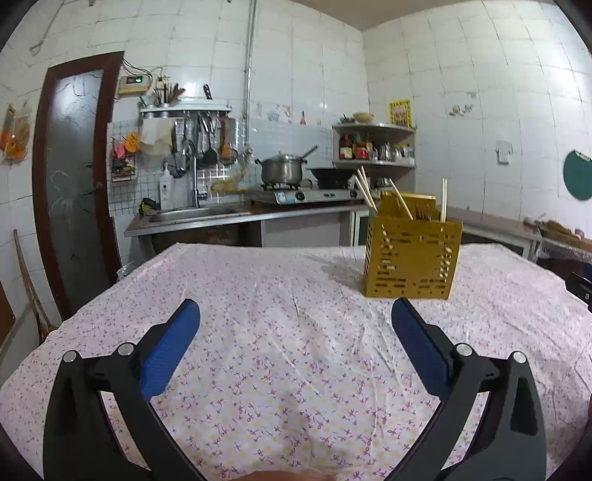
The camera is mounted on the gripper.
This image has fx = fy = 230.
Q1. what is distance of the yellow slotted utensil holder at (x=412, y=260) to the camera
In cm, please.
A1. ~33.0 cm

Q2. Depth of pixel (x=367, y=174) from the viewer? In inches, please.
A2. ~82.7 in

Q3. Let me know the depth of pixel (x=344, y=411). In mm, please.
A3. ~159 mm

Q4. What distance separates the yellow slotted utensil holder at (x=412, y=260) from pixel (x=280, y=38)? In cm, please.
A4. ~206.3 cm

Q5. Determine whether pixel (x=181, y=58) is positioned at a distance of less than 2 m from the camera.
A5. yes

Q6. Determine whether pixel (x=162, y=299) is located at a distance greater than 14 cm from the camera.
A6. yes

